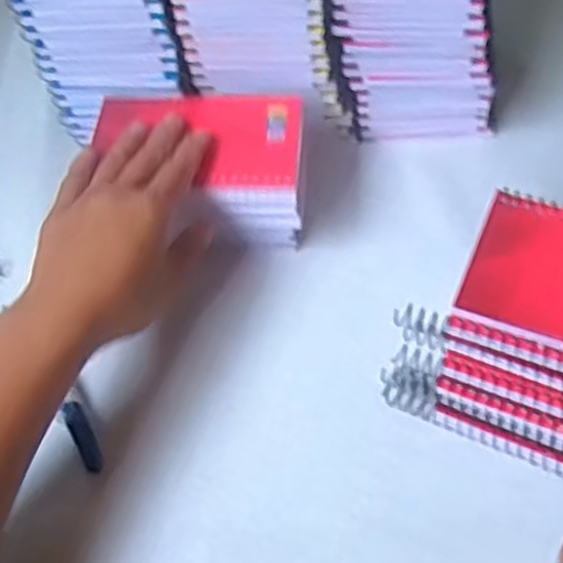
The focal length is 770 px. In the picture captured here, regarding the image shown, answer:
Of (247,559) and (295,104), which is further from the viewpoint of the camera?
(295,104)

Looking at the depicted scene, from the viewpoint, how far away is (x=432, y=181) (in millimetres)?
516

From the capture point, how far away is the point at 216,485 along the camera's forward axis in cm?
40.7

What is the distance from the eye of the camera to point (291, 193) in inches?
17.63

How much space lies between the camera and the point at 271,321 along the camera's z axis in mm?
463

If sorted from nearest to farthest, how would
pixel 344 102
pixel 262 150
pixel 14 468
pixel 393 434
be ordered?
1. pixel 14 468
2. pixel 393 434
3. pixel 262 150
4. pixel 344 102

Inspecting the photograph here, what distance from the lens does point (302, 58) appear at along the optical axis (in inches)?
18.73

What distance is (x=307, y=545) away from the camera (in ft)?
1.269

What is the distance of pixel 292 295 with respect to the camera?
1.551ft

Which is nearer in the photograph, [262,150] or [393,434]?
[393,434]

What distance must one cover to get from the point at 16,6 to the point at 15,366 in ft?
0.743

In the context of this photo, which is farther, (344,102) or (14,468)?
(344,102)

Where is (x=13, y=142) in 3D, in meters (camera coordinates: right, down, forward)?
(-0.196, -0.102, 0.554)

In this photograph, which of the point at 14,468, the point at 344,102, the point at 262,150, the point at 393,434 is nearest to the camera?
the point at 14,468

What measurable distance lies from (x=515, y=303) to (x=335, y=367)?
11.5 centimetres

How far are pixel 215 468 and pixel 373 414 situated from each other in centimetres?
8.8

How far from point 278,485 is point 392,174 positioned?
8.98 inches

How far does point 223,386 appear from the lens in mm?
442

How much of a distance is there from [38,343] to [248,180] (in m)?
0.155

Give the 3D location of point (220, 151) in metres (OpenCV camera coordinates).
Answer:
(-0.037, -0.079, 0.461)

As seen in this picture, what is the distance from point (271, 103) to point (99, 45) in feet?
0.375

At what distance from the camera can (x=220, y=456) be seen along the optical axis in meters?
0.417

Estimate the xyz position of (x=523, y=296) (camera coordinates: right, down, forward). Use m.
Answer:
(0.113, 0.006, 0.367)
